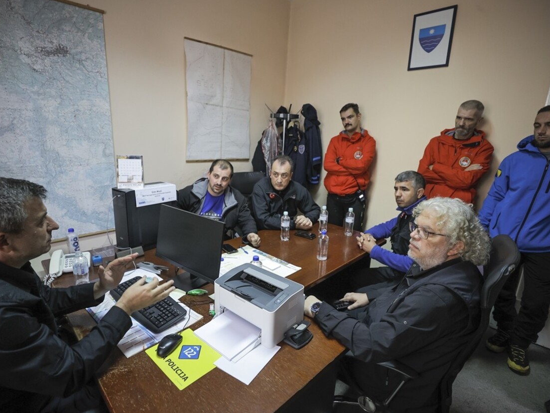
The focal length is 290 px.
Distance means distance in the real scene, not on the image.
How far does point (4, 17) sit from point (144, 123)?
46.0 inches

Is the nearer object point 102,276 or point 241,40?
point 102,276

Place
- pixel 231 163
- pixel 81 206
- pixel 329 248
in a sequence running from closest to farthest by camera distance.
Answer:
pixel 329 248
pixel 81 206
pixel 231 163

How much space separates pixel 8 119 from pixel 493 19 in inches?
158

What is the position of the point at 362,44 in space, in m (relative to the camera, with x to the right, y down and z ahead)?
(0.99, -1.83, 3.32)

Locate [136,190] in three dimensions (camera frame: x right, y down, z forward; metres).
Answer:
(-0.95, -0.11, 1.94)

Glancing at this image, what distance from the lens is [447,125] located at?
2887mm

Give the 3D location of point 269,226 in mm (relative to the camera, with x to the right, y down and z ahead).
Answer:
(-54, 173, 2530)

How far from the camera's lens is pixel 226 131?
3530 millimetres

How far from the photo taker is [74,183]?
8.06 feet

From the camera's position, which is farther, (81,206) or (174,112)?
(174,112)

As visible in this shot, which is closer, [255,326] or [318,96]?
[255,326]

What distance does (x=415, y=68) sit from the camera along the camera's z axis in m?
3.00

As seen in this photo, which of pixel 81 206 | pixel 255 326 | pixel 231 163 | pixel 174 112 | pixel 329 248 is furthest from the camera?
pixel 231 163

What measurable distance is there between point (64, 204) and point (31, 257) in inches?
72.1

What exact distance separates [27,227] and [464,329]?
5.17 ft

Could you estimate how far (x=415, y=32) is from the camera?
2947mm

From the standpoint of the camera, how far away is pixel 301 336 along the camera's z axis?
1147 mm

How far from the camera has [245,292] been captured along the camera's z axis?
116cm

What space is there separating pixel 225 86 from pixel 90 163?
5.68ft

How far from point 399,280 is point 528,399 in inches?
41.7

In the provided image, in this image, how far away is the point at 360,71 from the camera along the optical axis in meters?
3.38

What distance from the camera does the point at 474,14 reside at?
8.71 ft
